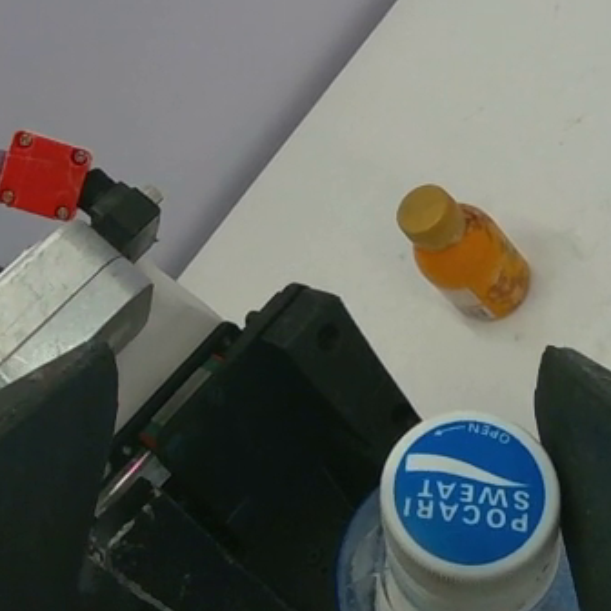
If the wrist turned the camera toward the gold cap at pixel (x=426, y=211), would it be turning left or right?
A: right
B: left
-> A: right
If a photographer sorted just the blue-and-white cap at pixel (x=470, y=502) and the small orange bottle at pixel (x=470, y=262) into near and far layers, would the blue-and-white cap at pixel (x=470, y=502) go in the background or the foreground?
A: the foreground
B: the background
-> A: the foreground
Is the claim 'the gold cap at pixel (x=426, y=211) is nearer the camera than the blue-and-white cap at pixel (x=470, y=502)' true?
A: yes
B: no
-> B: no
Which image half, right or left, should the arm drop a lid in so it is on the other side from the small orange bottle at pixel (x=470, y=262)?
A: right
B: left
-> B: left
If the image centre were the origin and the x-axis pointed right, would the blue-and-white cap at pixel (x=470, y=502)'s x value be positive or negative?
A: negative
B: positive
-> B: positive
